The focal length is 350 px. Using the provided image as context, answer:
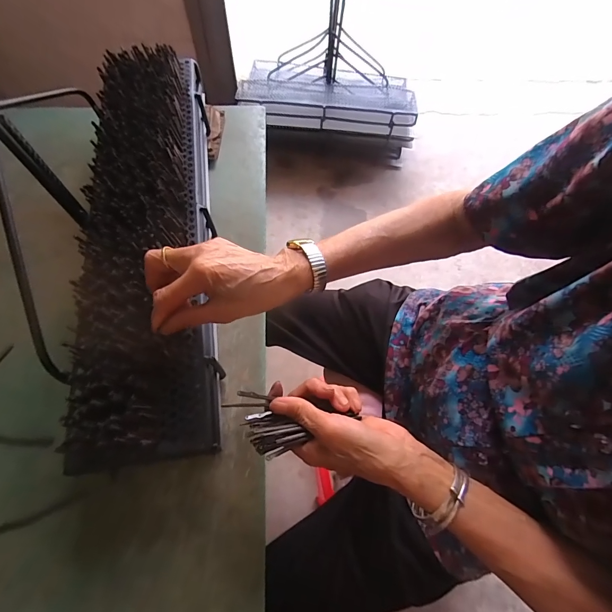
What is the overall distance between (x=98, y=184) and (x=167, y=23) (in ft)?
4.637

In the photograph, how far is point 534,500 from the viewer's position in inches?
12.14

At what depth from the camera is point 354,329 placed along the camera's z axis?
57.7 cm

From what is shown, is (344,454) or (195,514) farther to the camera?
(195,514)

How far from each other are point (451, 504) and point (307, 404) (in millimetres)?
142

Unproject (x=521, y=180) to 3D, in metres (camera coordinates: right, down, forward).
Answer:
(0.187, -0.109, 0.307)

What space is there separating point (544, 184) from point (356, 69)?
1521 mm

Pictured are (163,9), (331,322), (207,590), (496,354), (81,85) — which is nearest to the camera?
(496,354)

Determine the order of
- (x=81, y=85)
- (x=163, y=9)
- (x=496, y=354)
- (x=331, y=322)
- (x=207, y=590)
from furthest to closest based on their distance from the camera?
1. (x=81, y=85)
2. (x=163, y=9)
3. (x=331, y=322)
4. (x=207, y=590)
5. (x=496, y=354)

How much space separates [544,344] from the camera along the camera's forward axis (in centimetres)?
28.6

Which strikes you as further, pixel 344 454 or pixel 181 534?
pixel 181 534

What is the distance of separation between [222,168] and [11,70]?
1.445 meters

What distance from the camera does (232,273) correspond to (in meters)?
0.312

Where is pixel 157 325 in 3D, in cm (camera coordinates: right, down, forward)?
(-13.8, 1.8, 33.0)

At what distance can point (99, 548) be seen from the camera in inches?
15.16

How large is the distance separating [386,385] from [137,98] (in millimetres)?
549

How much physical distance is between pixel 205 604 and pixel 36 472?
244 millimetres

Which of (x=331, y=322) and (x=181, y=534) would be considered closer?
(x=181, y=534)

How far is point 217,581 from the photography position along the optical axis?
0.379 meters

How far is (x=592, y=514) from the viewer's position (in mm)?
257

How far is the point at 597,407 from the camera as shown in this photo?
0.791ft

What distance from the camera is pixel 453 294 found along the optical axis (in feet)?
1.575

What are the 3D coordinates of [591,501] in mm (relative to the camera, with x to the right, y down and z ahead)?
(207, 141, 256)
